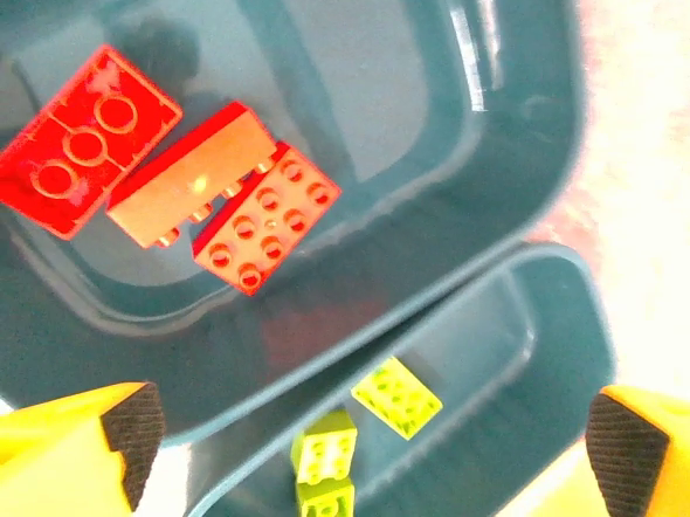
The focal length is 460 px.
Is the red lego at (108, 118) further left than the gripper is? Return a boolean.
True
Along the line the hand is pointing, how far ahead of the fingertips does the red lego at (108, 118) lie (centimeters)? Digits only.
9.2
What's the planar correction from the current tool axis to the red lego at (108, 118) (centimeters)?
left by 9.4; up by 4.0
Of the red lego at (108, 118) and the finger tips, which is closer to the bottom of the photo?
The finger tips
